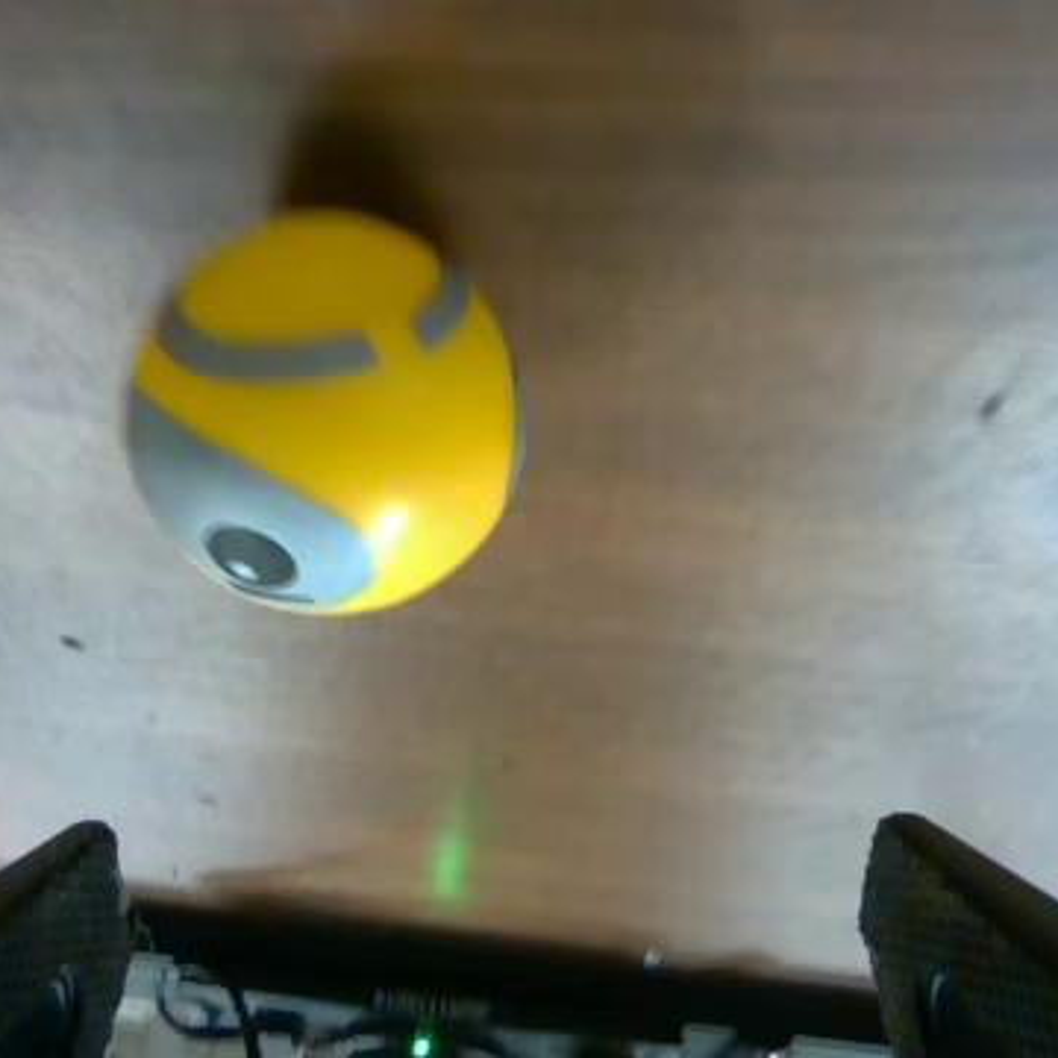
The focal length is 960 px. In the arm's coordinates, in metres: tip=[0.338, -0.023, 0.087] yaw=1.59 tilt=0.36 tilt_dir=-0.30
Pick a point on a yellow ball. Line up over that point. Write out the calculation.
Yellow ball: at (321, 427)
Where the gripper would land: (570, 331)
Error right in the image ≈ -0.028 m
Error up in the image ≈ 0.018 m (measured parallel to the ground, though from here the point appears below the landing spot)
Image right, in the arm's axes = (cos(yaw), sin(yaw)) = (cos(1.59), sin(1.59)) = (-0.019, 1.000)
Image up, in the arm's axes = (-sin(yaw), cos(yaw)) = (-1.000, -0.019)
Move = error right × image right + error up × image up = -0.028 × (-0.019, 1.000) + 0.018 × (-1.000, -0.019) = (-0.017, -0.028) m
Goal = tip + move = (0.338, -0.023) + (-0.017, -0.028) = (0.321, -0.051) m
Length of the move = √((-0.017)² + (-0.028)²) = 0.033 m
Lined up to begin with (within 0.02 m)? 0.033 ≥ 0.02, so no
